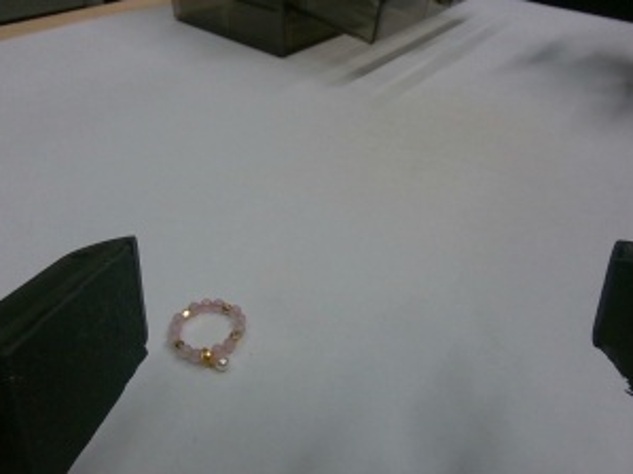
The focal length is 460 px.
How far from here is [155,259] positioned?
19.0cm

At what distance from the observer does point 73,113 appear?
0.28 m

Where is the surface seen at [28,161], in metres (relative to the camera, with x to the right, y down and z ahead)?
(-0.148, -0.039, 0.237)

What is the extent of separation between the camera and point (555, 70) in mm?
388

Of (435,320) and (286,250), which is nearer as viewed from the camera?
(435,320)

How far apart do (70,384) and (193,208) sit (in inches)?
6.09

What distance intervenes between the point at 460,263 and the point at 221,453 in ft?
0.41

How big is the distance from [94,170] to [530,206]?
0.23 m

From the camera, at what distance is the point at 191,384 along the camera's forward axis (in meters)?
0.15

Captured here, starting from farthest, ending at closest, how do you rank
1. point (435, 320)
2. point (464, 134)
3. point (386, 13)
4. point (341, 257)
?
point (386, 13) → point (464, 134) → point (341, 257) → point (435, 320)

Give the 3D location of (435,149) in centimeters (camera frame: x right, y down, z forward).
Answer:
(7.1, -5.3, 27.3)

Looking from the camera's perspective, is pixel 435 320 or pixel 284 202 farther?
pixel 284 202

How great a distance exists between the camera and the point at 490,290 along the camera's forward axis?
18.9 cm

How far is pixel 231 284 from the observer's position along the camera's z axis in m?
0.18

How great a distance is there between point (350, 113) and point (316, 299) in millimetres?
164

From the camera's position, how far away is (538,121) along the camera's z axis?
31.2cm

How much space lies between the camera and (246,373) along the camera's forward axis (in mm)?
153

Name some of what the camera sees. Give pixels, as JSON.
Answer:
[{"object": "small pink beaded ring", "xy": [208, 337]}]
